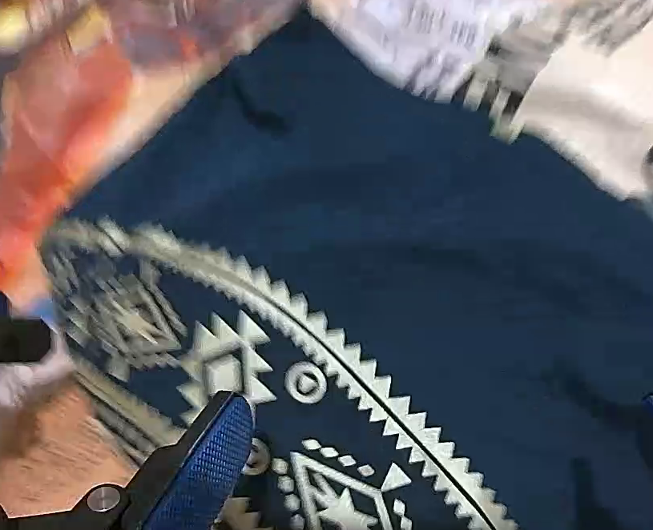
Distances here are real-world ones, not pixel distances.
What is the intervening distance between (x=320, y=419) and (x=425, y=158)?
0.479ft

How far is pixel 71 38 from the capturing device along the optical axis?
317 millimetres

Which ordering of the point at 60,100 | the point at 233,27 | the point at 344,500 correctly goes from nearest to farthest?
1. the point at 344,500
2. the point at 60,100
3. the point at 233,27

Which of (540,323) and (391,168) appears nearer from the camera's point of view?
(540,323)

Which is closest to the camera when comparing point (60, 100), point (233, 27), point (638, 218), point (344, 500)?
point (344, 500)

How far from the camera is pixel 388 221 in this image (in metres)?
0.199

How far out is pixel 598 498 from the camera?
119 mm

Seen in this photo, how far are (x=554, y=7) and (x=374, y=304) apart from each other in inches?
12.05

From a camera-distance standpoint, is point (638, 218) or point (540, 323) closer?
point (540, 323)

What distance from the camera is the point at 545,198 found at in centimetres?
21.1

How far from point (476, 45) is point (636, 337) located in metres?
0.220

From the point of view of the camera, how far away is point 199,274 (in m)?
0.183

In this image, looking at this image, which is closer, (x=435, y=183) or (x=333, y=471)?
(x=333, y=471)

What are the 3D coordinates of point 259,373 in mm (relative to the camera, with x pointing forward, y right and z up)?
(156, -22, -34)

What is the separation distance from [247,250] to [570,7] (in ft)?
1.056

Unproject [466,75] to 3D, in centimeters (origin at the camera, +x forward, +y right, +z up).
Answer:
(29.0, 8.6, 12.2)

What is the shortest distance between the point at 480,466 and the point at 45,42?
0.405 metres

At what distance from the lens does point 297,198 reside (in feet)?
0.694

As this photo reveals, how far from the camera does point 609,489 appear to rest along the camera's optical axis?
120 millimetres

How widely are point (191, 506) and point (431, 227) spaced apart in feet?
0.484

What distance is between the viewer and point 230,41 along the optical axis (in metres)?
0.361

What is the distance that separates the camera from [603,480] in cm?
12.2

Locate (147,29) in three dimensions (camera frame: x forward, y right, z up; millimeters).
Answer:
(346, -154, 183)
